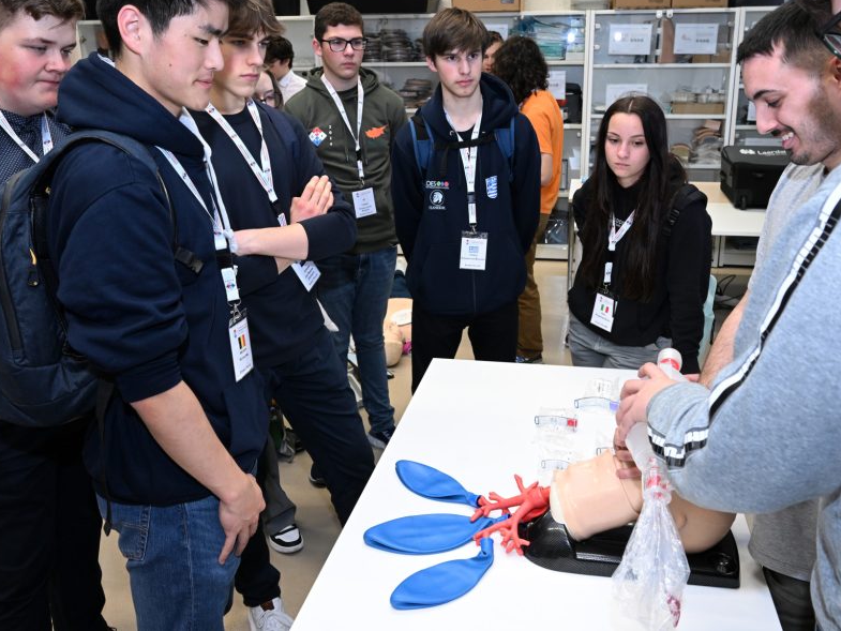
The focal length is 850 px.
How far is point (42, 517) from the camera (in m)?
1.659
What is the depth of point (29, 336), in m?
1.273
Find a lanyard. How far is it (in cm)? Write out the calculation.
Position in the image: (215, 193)
Endpoints: (180, 114), (229, 252)
Size in pixels = sqrt((229 - 180)^2 + (252 - 114)^2) = 146 px
Real size: about 25.0 cm
Depth = focal length * real size / size in pixels = 850 * 25.0 / 146 = 145.5 cm
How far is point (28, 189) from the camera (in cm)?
124.9
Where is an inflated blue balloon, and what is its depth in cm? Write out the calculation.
Position in the image: (425, 534)
Endpoints: (363, 539), (506, 517)
Size in pixels = sqrt((506 - 363)^2 + (539 - 517)^2) = 145 px
Real size: about 23.3 cm
Depth = focal length * real size / size in pixels = 850 * 23.3 / 145 = 136.6 cm
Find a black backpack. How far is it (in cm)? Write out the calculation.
Position in the image: (32, 301)
Endpoints: (25, 423), (47, 154)
Size in pixels = sqrt((47 - 25)^2 + (423 - 154)^2) = 270 px
Real size: about 40.7 cm
Depth = focal length * real size / size in pixels = 850 * 40.7 / 270 = 128.1 cm
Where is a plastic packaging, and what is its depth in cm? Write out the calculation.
Position in the image: (650, 539)
Endpoints: (646, 629), (661, 350)
Size in pixels = sqrt((661 - 646)^2 + (629 - 350)^2) = 279 px
Real size: about 39.7 cm
Depth = focal length * real size / size in pixels = 850 * 39.7 / 279 = 120.9 cm
